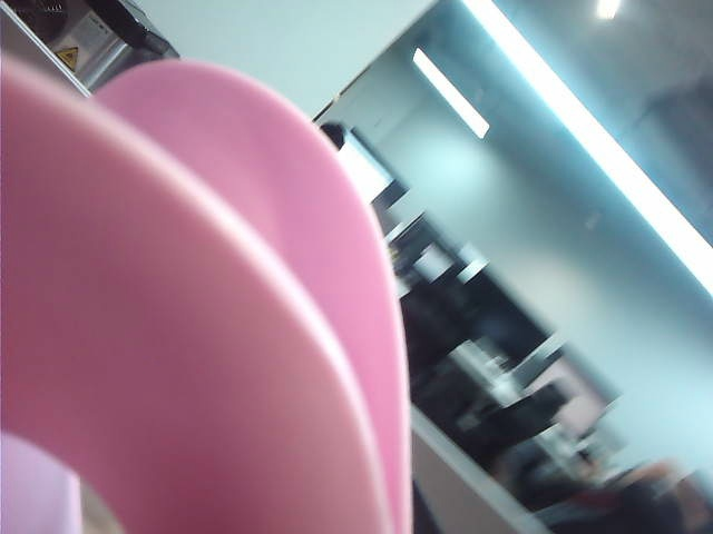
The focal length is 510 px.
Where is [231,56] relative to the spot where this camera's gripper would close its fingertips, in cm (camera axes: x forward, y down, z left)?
(174.8, -79.6, 46.8)

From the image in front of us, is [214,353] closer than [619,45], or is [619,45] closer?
[214,353]

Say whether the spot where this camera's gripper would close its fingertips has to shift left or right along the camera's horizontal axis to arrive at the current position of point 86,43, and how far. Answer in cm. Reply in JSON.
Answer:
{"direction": "left", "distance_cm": 48.6}

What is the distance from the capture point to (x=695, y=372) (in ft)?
14.581

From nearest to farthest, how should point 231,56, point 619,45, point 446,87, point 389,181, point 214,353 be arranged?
1. point 214,353
2. point 231,56
3. point 619,45
4. point 389,181
5. point 446,87

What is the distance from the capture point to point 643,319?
182.21 inches

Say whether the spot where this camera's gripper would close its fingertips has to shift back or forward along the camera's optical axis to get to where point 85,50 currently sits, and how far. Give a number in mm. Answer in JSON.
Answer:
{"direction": "forward", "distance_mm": 819}

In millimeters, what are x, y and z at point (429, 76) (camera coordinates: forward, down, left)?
(5413, -2018, -709)

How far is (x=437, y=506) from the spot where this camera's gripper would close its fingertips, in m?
0.515

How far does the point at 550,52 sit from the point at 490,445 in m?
2.708

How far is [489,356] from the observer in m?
3.577

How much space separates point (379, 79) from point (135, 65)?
512.3 centimetres

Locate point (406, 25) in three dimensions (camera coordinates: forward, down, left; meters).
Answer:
(2.053, -0.971, -0.174)

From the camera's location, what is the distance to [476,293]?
3.506 m

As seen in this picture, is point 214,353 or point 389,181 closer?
point 214,353

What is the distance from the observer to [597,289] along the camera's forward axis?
477.4cm

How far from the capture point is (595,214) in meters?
4.875

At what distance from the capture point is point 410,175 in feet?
17.841

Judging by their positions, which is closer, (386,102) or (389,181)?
(389,181)

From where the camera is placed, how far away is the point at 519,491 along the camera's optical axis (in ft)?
11.143

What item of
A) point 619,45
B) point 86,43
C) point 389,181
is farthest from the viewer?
point 389,181

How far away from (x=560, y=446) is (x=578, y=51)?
2682 mm

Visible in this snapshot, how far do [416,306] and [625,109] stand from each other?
1.972 metres

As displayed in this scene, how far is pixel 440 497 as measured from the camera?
548 millimetres

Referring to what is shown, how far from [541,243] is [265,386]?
5.206 metres

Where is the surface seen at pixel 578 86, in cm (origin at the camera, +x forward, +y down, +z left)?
(362.0, -127.5, -153.4)

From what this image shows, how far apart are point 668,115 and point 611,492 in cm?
233.9
